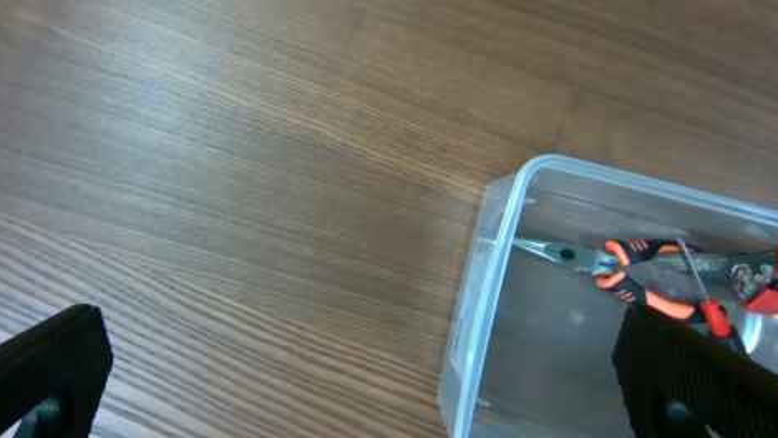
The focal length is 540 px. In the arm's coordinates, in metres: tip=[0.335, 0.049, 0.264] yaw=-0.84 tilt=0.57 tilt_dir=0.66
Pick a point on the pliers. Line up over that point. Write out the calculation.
Pliers: pixel (758, 272)
Going straight down, the gripper lands at: (345, 235)
Offset right in the image ~ 0.278 m
Offset up in the image ~ -0.021 m
Image right, in the arm's axes = (cos(yaw), sin(yaw)) = (cos(-0.84), sin(-0.84)) = (0.667, -0.745)
Image up, in the arm's axes = (-sin(yaw), cos(yaw)) = (0.745, 0.667)
Move = offset right * image right + offset up * image up = 0.278 * (0.667, -0.745) + (-0.021) * (0.745, 0.667) = (0.170, -0.221) m
Target = tip + move = (0.335, 0.049) + (0.170, -0.221) = (0.505, -0.172) m
Distance to move = sqrt(0.170**2 + (-0.221)**2) = 0.279 m
Lined up to begin with (within 0.02 m)? 0.279 >= 0.02, so no
